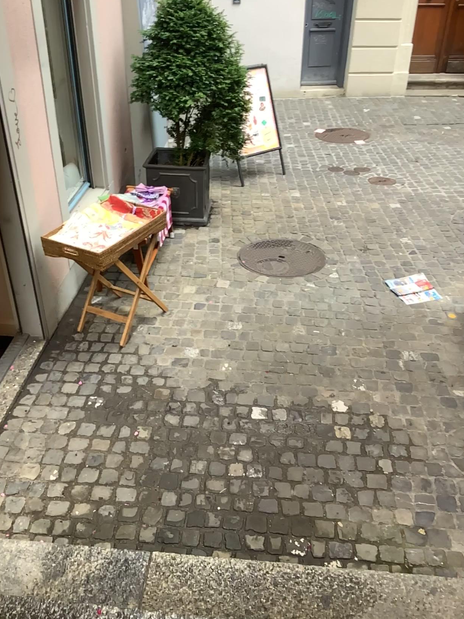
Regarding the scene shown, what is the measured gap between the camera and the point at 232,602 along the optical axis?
2270 mm

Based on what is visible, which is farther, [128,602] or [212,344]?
[212,344]

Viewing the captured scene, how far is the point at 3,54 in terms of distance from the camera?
10.0 ft

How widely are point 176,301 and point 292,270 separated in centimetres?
99

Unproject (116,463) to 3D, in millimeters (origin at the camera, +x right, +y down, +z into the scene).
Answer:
(-586, 780, 3100)

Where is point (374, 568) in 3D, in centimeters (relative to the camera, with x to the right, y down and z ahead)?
(59, 108, 257)

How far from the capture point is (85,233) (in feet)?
12.2

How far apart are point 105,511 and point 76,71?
3311 mm

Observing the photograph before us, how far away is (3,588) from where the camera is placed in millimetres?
2347

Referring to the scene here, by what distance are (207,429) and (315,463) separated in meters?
0.60

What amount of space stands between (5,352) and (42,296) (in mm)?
418

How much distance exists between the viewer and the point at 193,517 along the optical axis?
2826 millimetres

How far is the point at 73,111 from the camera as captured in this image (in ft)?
15.5

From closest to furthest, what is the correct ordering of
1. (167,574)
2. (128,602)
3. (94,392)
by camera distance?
1. (128,602)
2. (167,574)
3. (94,392)

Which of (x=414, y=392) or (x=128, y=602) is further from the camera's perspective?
(x=414, y=392)

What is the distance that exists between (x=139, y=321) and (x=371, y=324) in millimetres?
1588

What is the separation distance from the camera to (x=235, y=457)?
314cm

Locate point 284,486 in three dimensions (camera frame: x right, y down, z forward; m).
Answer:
(0.25, 0.86, 3.00)

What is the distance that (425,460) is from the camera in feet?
10.3

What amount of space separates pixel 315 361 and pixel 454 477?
3.56ft

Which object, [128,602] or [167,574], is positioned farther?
[167,574]

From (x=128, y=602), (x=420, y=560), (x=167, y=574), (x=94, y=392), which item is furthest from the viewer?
(x=94, y=392)

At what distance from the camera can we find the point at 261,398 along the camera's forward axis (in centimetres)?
351
